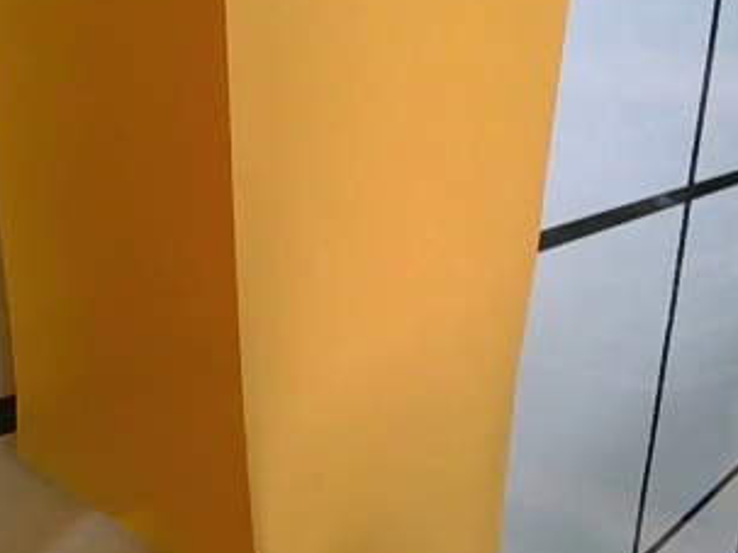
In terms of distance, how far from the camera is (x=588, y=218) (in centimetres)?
19.3

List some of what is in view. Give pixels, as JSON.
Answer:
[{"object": "orange-yellow folded paper sheet", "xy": [398, 108]}]

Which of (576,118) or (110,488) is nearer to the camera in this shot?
(110,488)

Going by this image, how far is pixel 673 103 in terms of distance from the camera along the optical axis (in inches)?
8.43

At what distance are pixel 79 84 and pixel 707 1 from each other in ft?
0.570

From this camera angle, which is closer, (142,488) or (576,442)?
(142,488)

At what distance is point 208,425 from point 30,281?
0.071ft

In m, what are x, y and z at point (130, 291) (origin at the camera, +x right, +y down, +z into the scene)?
(-0.021, 0.001, 0.084)

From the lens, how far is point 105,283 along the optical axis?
8.4 centimetres

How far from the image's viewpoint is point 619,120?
7.66 inches

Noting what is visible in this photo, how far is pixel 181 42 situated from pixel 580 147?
0.119 m

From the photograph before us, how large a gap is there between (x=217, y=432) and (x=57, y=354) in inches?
0.69

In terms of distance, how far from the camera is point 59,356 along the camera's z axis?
88 mm

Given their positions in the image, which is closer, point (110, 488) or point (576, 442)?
point (110, 488)

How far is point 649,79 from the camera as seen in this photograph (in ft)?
0.662

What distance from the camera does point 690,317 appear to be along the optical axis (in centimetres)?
25.4

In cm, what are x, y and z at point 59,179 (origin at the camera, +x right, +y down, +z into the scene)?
(-2.7, -0.9, 8.3)

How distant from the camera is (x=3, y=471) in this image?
0.094 metres
